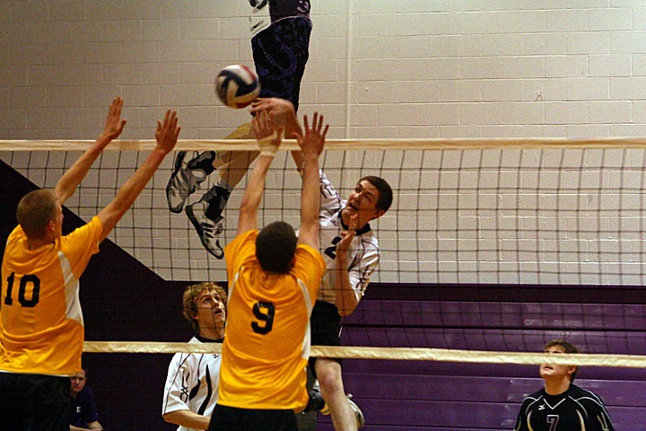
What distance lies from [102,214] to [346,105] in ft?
30.8

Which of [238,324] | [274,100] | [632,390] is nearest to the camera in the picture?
[238,324]

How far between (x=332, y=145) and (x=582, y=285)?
23.1ft

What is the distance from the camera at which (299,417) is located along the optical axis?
15133 millimetres

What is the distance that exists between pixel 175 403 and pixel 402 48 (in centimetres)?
781

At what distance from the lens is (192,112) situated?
2081 cm

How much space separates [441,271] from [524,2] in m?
3.08

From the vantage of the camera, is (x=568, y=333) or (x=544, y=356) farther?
(x=568, y=333)

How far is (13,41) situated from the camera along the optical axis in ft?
71.4

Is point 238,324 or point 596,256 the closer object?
point 238,324

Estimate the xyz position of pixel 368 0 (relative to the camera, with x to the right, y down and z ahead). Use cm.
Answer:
(51, -241, 2033)

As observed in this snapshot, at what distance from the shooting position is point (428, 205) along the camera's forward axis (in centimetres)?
1998

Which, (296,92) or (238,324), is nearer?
(238,324)

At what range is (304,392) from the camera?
10.1 meters

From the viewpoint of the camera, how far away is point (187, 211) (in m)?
20.5

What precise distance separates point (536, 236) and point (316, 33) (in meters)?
3.39

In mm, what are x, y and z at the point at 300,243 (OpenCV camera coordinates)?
(-131, 162, 10430)

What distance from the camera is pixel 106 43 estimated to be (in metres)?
21.3

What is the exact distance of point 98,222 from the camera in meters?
11.0

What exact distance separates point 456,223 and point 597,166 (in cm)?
164

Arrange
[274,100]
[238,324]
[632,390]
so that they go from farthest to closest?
[632,390], [274,100], [238,324]

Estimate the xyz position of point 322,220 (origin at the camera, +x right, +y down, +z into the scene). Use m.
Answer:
(0.00, 0.04, 14.36)

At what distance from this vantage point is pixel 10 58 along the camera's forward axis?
21.7 meters
